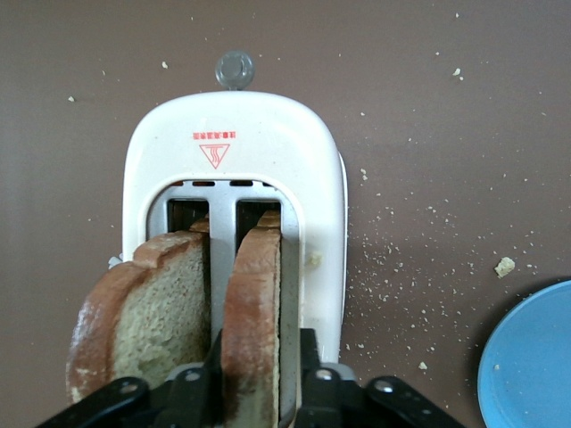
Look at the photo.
Is the surface at column 243, row 292 less than 8 cm from the camera?
no
Camera-wise, the surface at column 174, row 381 or the surface at column 76, row 267, which is closer?
the surface at column 174, row 381
Quick check: how far is the surface at column 306, row 65 from the surface at column 76, row 267 (centimeters)?
33.6 cm
